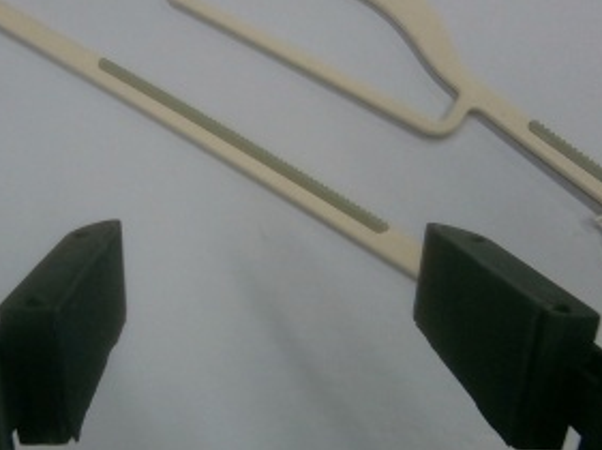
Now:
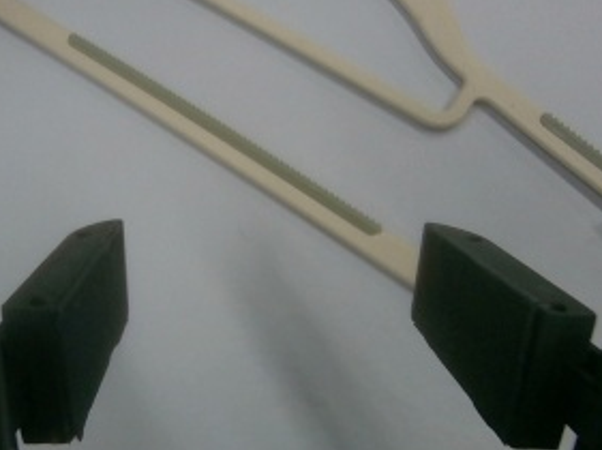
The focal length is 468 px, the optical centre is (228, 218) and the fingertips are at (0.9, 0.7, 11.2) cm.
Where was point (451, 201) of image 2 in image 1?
[450, 202]
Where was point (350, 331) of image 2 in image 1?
[363, 320]
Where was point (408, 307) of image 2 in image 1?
[410, 307]
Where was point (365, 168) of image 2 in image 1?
[371, 172]
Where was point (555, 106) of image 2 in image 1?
[543, 114]
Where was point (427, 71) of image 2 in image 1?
[424, 85]
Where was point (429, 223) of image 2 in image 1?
[431, 224]
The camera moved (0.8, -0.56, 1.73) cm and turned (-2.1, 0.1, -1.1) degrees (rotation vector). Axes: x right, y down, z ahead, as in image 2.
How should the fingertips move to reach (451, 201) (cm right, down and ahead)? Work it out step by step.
Same point in image 1: (450, 202)
Lens distortion: small
Without the rotation = (450, 202) rotated by (2.1, -0.1, 1.1) degrees = (450, 189)
Shift in y = 189 - 201 = -12 px
Pixels from centre = 189 - 218 = -29 px
Depth = (focal length × move down - pixels from centre × move ahead) / shift = (468 × (-0.56) - (-29) × 1.73) / (-12) = (-262.08 - (-50.17)) / (-12) = -211.91 / (-12) = 17.7 cm
Right of the camera = (x - centre x) × depth / focal length = (451 - 228) × 17.7 / 468 = 8.4 cm
Down from the camera = (y - centre y) × depth / focal length = (201 - 218) × 17.7 / 468 = -0.6 cm
From the fingertips = (right, down, depth) - fingertips = (8.4, -0.6, 17.7) - (0.9, 0.7, 11.2) = (7.5, -1.3, 6.5) cm
Is that point where the fingertips would close? no
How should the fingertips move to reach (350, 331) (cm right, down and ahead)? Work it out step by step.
Same point in image 1: (363, 320)
Lens distortion: small
Without the rotation = (363, 320) rotated by (2.1, -0.1, 1.1) degrees = (359, 305)
Shift in y = 305 - 331 = -26 px
Pixels from centre = 305 - 218 = 87 px
Depth = (focal length × move down - pixels from centre × move ahead) / shift = (468 × (-0.56) - 87 × 1.73) / (-26) = (-262.08 - 150.51) / (-26) = -412.59 / (-26) = 15.9 cm
Right of the camera = (x - centre x) × depth / focal length = (350 - 228) × 15.9 / 468 = 4.1 cm
Down from the camera = (y - centre y) × depth / focal length = (331 - 218) × 15.9 / 468 = 3.8 cm
From the fingertips = (right, down, depth) - fingertips = (4.1, 3.8, 15.9) - (0.9, 0.7, 11.2) = (3.2, 3.1, 4.7) cm
Is that point where the fingertips would close? no
